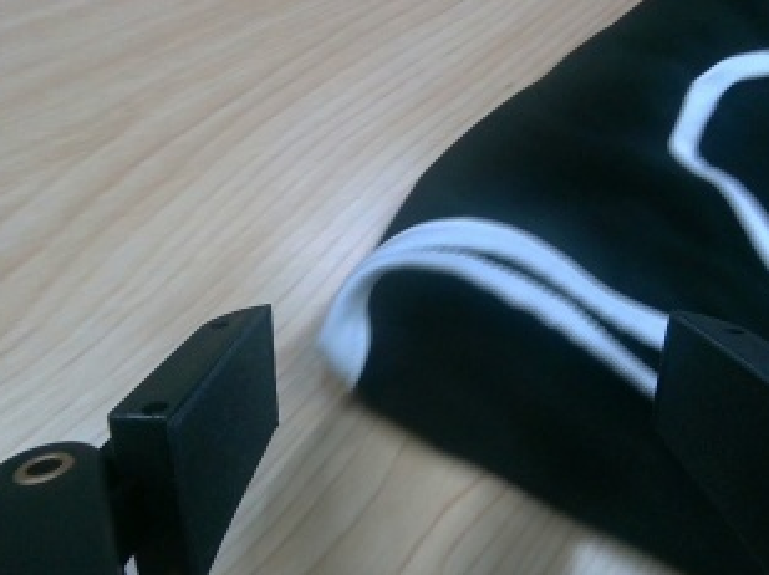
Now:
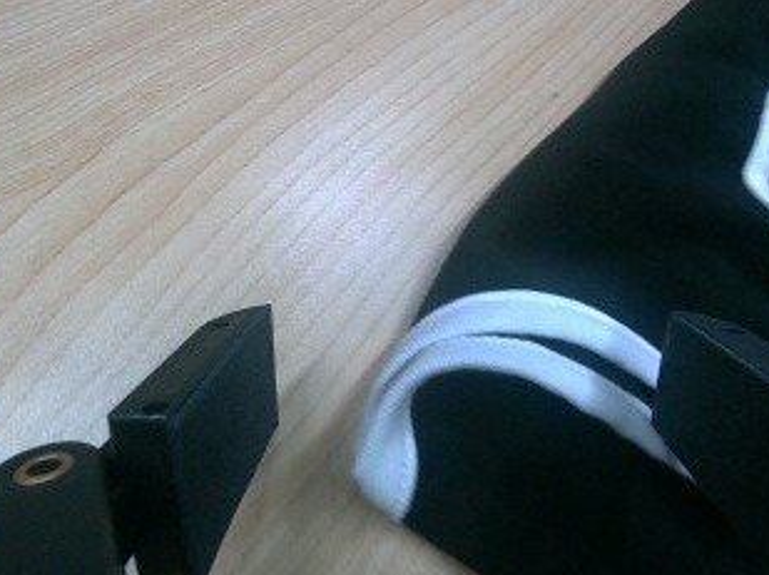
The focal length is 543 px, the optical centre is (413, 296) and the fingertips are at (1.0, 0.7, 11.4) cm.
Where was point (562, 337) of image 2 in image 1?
[508, 255]
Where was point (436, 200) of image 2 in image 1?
[401, 166]
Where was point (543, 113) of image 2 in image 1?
[497, 99]
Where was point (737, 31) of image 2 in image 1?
[669, 30]
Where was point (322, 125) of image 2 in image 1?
[306, 110]
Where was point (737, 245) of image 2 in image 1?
[661, 199]
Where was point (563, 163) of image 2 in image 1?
[506, 130]
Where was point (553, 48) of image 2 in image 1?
[510, 49]
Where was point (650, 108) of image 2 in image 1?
[586, 90]
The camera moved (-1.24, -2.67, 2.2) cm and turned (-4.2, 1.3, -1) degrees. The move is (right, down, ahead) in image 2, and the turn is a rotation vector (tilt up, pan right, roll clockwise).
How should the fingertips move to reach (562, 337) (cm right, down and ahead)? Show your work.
In image 1: (508, 255)
Lens distortion: small
With the camera's turn undone = (508, 255) rotated by (4.2, -1.3, 1) degrees = (497, 216)
Disparity in y = 216 − 337 = -121 px
Pixels from centre = 216 − 296 = -80 px
Depth = (focal length × move down − pixels from centre × move ahead) ÷ disparity = (543 × (-2.67) − (-80) × 2.2) ÷ (-121) = (-1449.81 − (-176)) ÷ (-121) = -1273.81 ÷ (-121) = 10.5 cm
Right of the camera = (x − centre x) × depth ÷ focal length = (562 − 413) × 10.5 ÷ 543 = 2.9 cm
Down from the camera = (y − centre y) × depth ÷ focal length = (337 − 296) × 10.5 ÷ 543 = 0.8 cm
From the fingertips = (right, down, depth) − fingertips = (2.9, 0.8, 10.5) − (1.0, 0.7, 11.4) = (1.9, 0.1, -0.9) cm
Would the fingertips close on that exact spot? yes
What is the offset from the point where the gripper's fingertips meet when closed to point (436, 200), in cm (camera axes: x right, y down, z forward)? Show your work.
In image 1: (401, 166)
Lens distortion: small
With the camera's turn undone = (401, 166) rotated by (4.2, -1.3, 1) degrees = (391, 123)
Disparity in y = 123 − 200 = -77 px
Pixels from centre = 123 − 296 = -173 px
Depth = (focal length × move down − pixels from centre × move ahead) ÷ disparity = (543 × (-2.67) − (-173) × 2.2) ÷ (-77) = (-1449.81 − (-380.6)) ÷ (-77) = -1069.21 ÷ (-77) = 13.9 cm
Right of the camera = (x − centre x) × depth ÷ focal length = (436 − 413) × 13.9 ÷ 543 = 0.6 cm
Down from the camera = (y − centre y) × depth ÷ focal length = (200 − 296) × 13.9 ÷ 543 = -2.5 cm
From the fingertips = (right, down, depth) − fingertips = (0.6, -2.5, 13.9) − (1.0, 0.7, 11.4) = (-0.4, -3.2, 2.5) cm
Would the fingertips close on that exact spot? no
